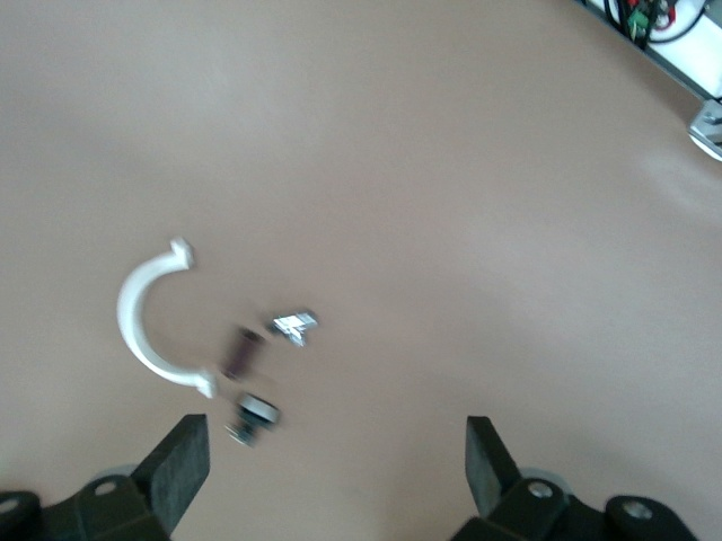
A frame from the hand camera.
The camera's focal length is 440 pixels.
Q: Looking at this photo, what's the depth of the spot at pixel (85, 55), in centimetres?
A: ~50.3cm
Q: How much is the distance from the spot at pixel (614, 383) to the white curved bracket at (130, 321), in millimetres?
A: ~653mm
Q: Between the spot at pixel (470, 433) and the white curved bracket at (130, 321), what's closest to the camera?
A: the spot at pixel (470, 433)
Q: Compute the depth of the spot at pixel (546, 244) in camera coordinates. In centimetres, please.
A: ~56.5cm
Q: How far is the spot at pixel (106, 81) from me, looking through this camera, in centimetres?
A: ~50.9cm
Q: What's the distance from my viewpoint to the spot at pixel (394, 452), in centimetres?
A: ~61.3cm
